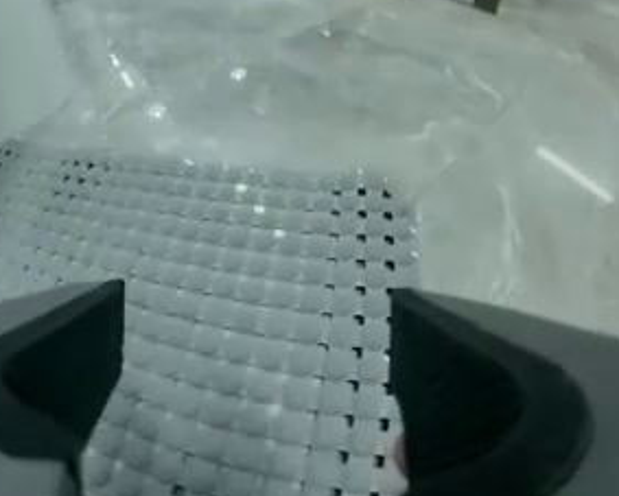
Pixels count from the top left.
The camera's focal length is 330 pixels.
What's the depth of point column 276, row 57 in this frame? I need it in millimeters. 511mm from the camera.
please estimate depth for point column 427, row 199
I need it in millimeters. 371mm or so.
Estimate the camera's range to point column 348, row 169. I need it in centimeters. 39.2cm, roughly.
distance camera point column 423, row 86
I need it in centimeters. Somewhere near 46.7cm.
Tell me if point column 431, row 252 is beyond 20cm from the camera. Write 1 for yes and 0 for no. 1
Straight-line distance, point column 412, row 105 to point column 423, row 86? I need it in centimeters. Roughly 5.7cm in a straight line.
